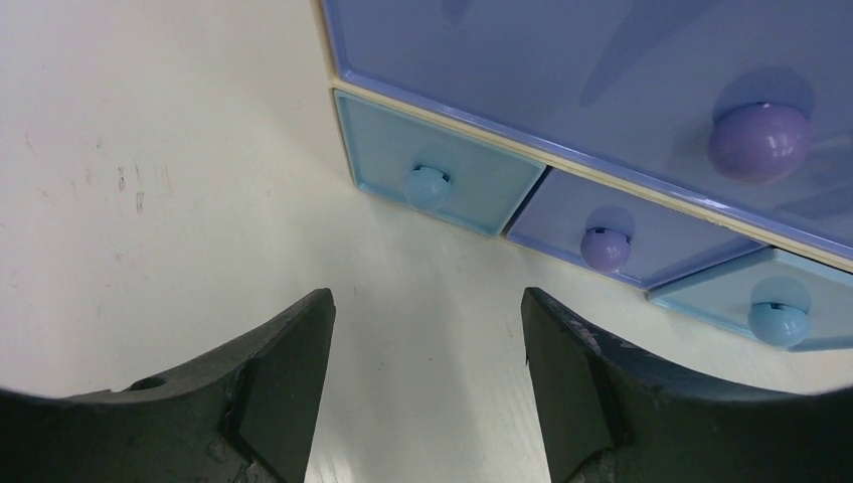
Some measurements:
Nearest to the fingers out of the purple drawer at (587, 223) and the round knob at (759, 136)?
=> the purple drawer
